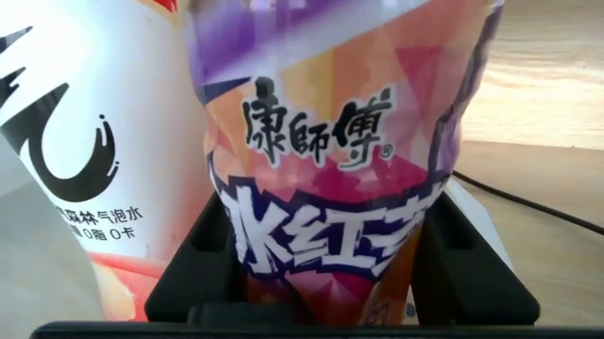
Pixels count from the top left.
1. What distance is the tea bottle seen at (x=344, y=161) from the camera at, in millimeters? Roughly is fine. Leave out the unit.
57
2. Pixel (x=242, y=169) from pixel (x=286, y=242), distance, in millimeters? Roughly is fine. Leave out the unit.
19
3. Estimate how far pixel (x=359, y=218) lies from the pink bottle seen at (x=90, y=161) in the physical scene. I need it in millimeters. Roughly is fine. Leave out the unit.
73
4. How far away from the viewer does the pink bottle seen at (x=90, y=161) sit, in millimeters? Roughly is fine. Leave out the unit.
83
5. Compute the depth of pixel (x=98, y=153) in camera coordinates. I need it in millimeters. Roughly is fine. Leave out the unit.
83
